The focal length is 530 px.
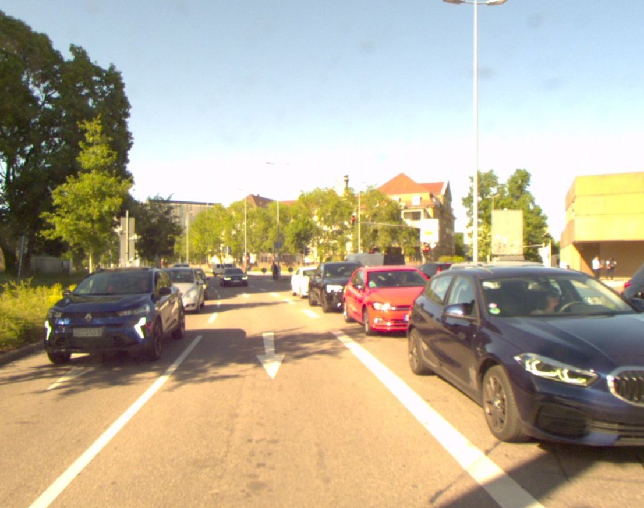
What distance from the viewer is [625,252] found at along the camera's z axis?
1667 inches

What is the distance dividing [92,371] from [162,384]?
66.1 inches

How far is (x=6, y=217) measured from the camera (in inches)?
1280

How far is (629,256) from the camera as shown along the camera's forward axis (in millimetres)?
42257

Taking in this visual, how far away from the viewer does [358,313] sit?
11.9m

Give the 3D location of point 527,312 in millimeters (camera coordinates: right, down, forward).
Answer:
(2577, 760, 7077)

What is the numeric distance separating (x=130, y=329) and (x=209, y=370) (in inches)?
57.2

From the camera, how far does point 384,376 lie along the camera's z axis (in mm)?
7775

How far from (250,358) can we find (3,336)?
4586mm

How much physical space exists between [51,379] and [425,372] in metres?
5.54

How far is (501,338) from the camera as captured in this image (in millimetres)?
4965

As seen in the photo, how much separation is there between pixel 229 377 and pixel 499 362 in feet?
14.3

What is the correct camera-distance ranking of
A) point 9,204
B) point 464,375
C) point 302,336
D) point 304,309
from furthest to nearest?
1. point 9,204
2. point 304,309
3. point 302,336
4. point 464,375

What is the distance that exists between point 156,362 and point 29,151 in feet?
102

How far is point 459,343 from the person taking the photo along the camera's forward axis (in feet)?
17.7

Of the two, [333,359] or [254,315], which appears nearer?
[333,359]

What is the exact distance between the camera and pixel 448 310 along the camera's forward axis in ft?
20.4

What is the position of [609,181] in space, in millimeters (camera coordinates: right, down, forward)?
(19755, -4966, 39587)

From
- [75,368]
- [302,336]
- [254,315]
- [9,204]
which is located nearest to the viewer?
[75,368]

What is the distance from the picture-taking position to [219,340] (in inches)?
460

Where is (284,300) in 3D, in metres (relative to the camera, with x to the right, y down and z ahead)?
(-1.82, 2.11, 23.53)

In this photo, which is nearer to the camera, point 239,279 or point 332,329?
point 332,329

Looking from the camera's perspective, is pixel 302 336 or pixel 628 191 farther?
pixel 628 191
